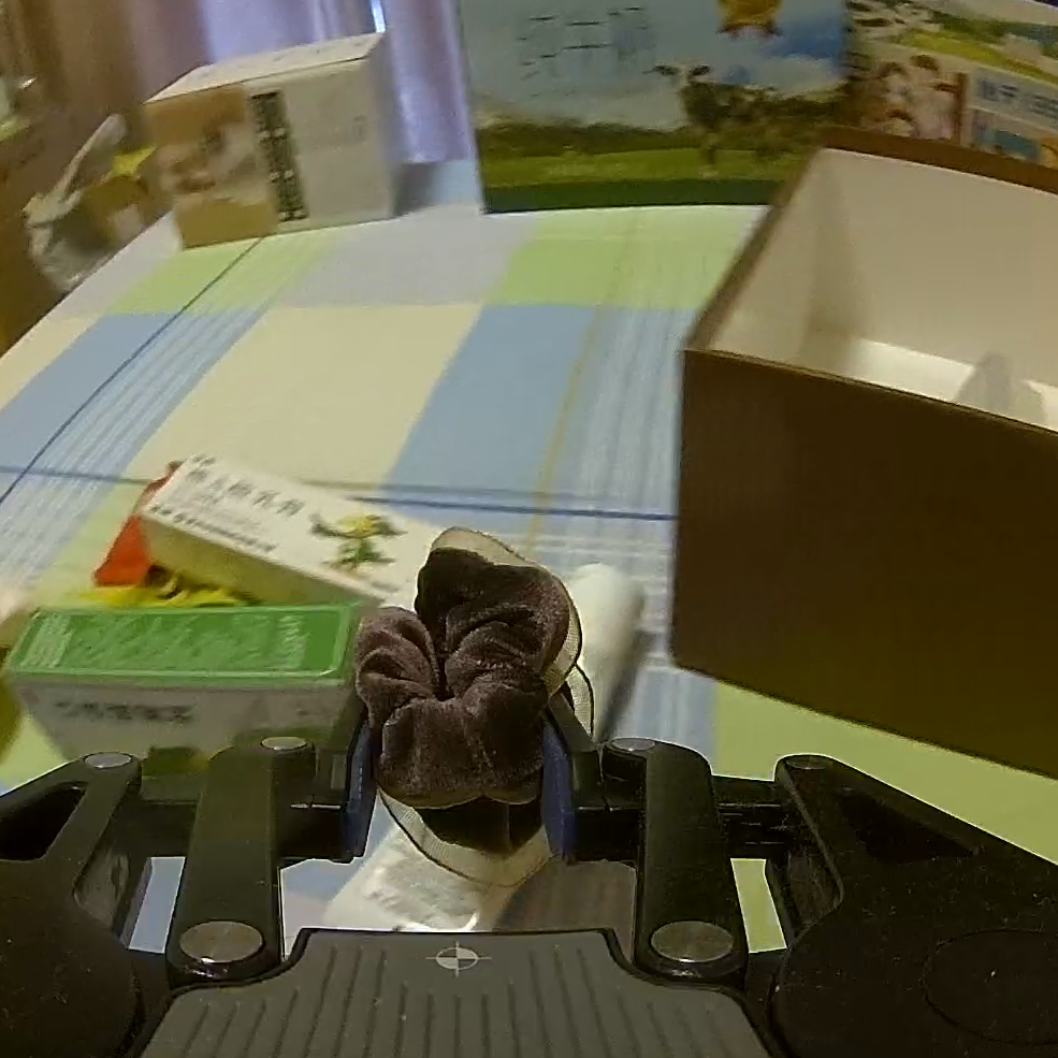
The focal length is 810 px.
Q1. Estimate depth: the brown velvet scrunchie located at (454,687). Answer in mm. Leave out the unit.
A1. 127

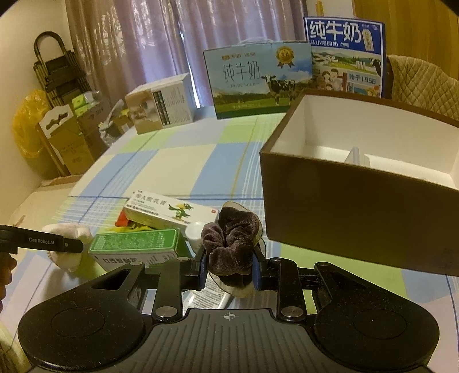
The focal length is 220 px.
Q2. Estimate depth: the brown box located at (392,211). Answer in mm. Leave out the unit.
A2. 146

